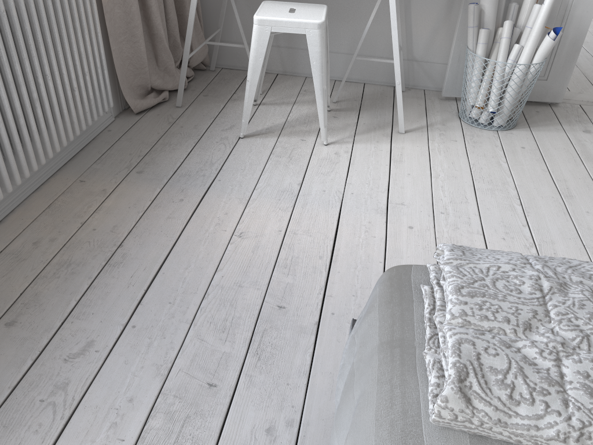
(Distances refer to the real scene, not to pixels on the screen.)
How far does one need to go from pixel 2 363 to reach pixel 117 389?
1.02 feet

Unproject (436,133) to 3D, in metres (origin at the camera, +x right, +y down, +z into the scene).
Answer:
(0.68, -0.43, 2.51)

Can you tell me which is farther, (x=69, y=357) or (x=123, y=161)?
(x=123, y=161)

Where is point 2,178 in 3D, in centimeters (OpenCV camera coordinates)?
(-93, -13, 163)

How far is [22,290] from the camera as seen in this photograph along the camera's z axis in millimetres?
1508

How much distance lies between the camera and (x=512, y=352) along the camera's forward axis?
625 millimetres

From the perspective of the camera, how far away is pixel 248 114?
2.31 meters

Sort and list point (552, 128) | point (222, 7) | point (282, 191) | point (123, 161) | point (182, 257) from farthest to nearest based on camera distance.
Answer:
point (222, 7), point (552, 128), point (123, 161), point (282, 191), point (182, 257)

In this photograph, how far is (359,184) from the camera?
6.84ft

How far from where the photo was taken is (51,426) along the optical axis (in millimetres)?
1160

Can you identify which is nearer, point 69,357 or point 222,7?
point 69,357

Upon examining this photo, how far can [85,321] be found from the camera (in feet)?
4.66

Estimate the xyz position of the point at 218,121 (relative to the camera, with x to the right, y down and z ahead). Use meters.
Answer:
(-0.38, -0.48, 2.51)

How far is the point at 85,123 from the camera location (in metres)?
2.08

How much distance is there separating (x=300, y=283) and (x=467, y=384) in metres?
1.02

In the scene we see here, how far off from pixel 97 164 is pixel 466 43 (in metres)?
1.92

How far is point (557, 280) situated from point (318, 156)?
1587mm

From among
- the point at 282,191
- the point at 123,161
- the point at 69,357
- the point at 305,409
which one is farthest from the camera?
the point at 123,161

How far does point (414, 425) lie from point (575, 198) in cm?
180

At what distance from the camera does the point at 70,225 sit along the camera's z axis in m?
1.77

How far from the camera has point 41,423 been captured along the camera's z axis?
1164 mm

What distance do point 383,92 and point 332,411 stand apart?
211 centimetres
